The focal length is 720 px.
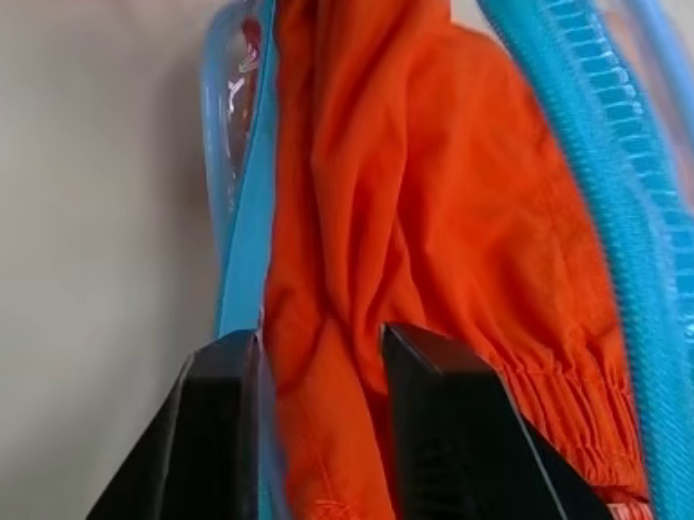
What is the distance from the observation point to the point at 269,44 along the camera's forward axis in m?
0.161

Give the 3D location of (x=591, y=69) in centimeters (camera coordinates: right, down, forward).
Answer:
(3.5, -2.8, 10.8)

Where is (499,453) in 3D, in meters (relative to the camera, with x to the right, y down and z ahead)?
(0.014, 0.018, 0.068)

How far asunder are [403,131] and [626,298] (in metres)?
0.081

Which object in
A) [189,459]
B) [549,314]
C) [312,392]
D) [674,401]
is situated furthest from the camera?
[549,314]

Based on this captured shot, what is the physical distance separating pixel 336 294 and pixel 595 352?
0.236ft

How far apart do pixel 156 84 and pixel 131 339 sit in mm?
87

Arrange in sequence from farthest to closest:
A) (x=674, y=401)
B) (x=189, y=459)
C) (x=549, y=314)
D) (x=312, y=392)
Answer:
1. (x=549, y=314)
2. (x=312, y=392)
3. (x=674, y=401)
4. (x=189, y=459)

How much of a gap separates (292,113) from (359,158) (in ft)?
0.063

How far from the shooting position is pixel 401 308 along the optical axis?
0.509 feet

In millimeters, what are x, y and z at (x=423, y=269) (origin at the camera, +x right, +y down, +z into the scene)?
(17, 2, 167)

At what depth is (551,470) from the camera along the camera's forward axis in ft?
0.223

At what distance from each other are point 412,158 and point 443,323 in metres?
0.041

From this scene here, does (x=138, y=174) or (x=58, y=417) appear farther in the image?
(x=138, y=174)

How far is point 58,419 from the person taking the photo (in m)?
0.136

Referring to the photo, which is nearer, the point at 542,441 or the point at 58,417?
the point at 542,441

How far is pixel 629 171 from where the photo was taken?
0.102 metres

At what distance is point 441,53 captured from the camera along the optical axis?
0.622 ft

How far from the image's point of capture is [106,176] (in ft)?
0.585

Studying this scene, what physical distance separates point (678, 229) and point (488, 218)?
0.087 m

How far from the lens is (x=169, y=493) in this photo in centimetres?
6.3

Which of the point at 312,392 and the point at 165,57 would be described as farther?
the point at 165,57

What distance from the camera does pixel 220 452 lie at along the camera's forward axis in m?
0.066
